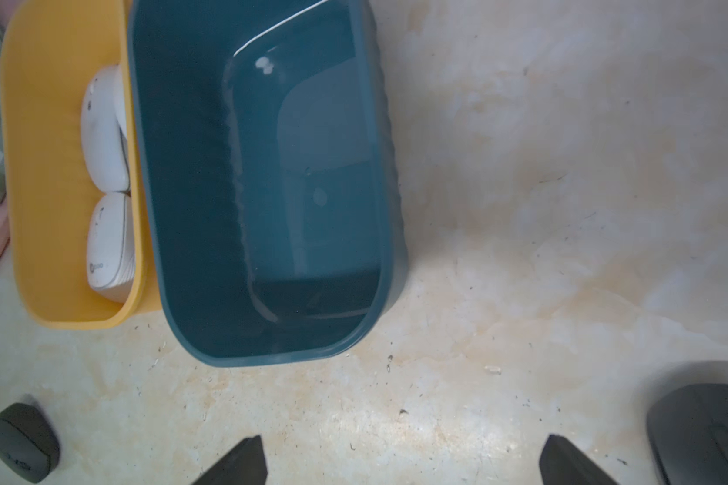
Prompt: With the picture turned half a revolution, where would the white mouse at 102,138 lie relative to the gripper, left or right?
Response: right

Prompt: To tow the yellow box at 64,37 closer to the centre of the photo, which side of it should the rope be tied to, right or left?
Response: right

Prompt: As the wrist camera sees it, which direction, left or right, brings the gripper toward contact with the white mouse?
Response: left

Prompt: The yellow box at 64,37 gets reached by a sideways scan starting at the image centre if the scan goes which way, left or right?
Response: left

